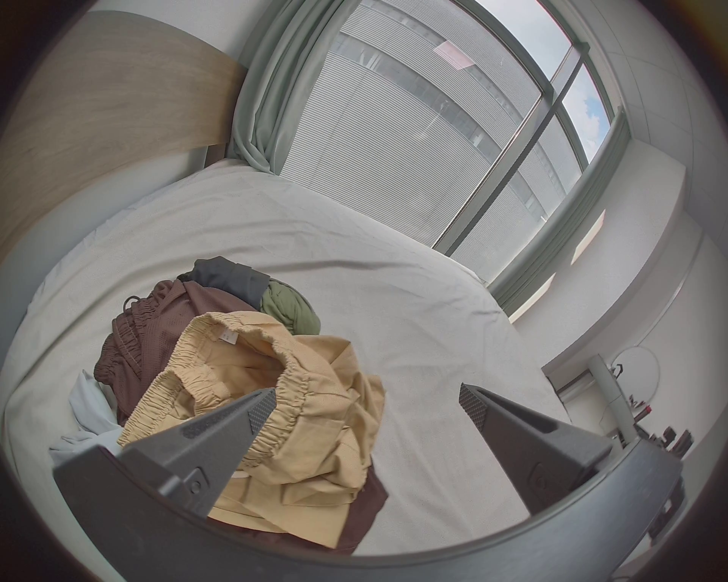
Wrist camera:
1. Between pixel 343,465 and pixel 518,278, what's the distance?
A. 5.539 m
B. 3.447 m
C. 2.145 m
C
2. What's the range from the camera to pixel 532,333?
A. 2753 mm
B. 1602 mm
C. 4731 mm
B
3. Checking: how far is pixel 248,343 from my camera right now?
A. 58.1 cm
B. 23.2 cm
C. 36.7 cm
B
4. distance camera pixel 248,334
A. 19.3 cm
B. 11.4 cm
A
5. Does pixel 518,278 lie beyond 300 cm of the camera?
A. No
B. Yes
A
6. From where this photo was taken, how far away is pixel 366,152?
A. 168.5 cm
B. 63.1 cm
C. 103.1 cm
C
